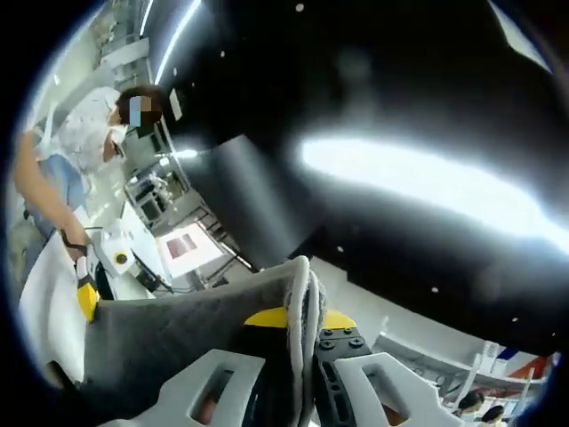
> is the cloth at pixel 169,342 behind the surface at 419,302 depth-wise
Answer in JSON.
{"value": false}
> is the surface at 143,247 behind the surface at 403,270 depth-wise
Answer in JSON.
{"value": false}
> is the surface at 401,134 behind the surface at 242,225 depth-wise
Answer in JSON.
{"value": true}
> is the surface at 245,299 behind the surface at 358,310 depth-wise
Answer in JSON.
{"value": false}
